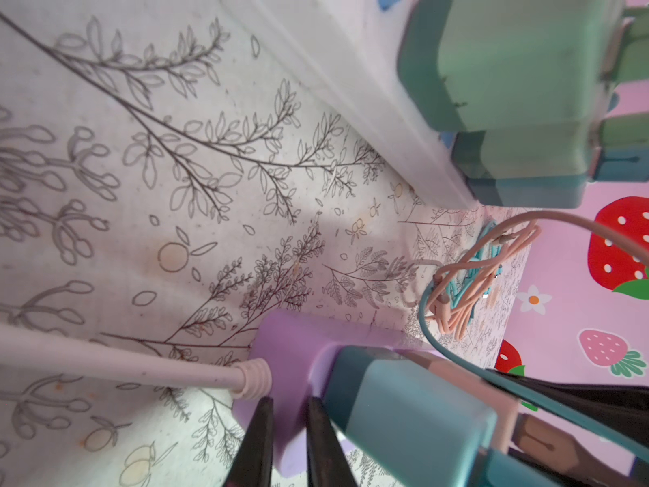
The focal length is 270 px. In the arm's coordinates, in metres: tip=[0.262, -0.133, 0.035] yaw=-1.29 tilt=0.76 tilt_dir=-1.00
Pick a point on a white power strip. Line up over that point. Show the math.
White power strip: pixel (336, 41)
Where the gripper would land: (293, 406)
Error right in the image ≈ 0.014 m
Error up in the image ≈ 0.106 m
Image right, in the arm's axes = (cos(yaw), sin(yaw)) = (cos(-1.29), sin(-1.29)) = (0.277, -0.961)
Image up, in the arm's axes = (-sin(yaw), cos(yaw)) = (0.961, 0.277)
Move = error right × image right + error up × image up = 0.014 × (0.277, -0.961) + 0.106 × (0.961, 0.277) = (0.106, 0.016) m
New position = tip + move = (0.262, -0.133) + (0.106, 0.016) = (0.368, -0.117) m
Length of the move = √(0.106² + 0.016²) = 0.107 m
Lined up before the move (within 0.02 m)? 0.107 ≥ 0.02, so no
